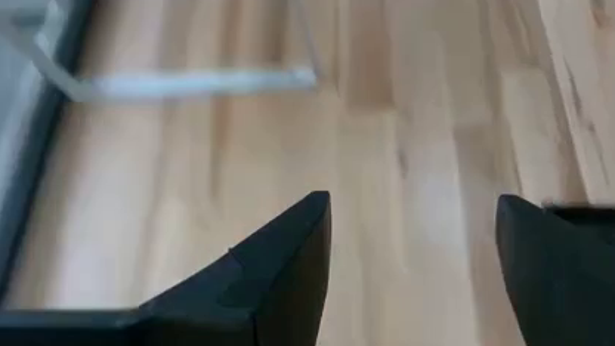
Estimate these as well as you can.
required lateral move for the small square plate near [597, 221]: right
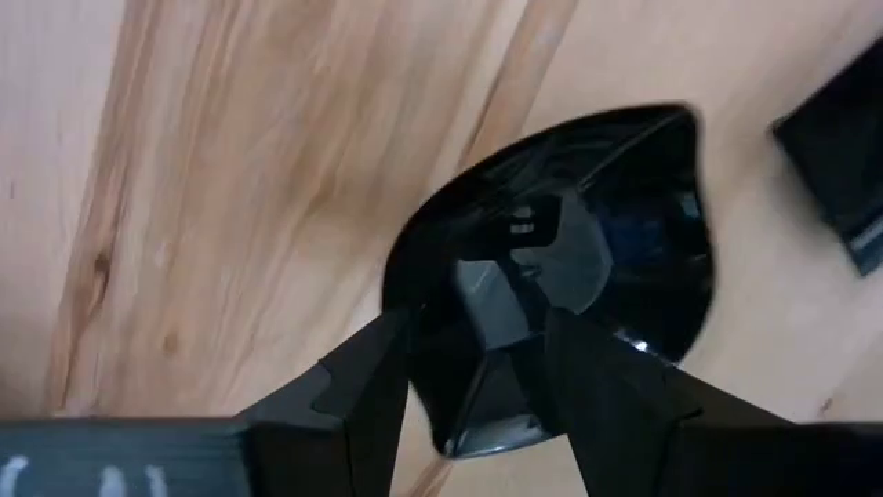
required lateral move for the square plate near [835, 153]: right
